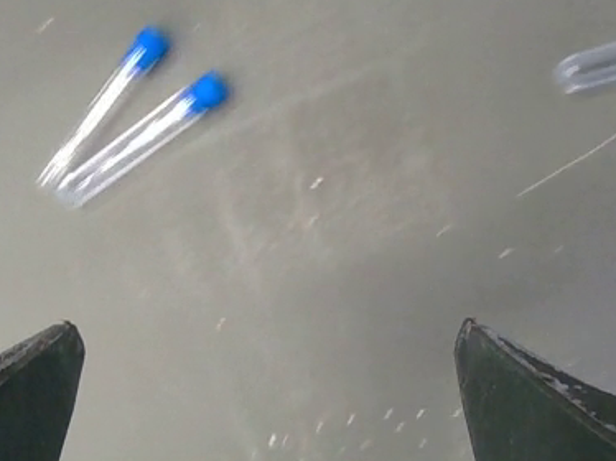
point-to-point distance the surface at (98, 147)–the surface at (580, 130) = 19.7cm
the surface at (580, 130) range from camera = 23.9cm
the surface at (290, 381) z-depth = 27.1cm
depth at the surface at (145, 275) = 28.2cm
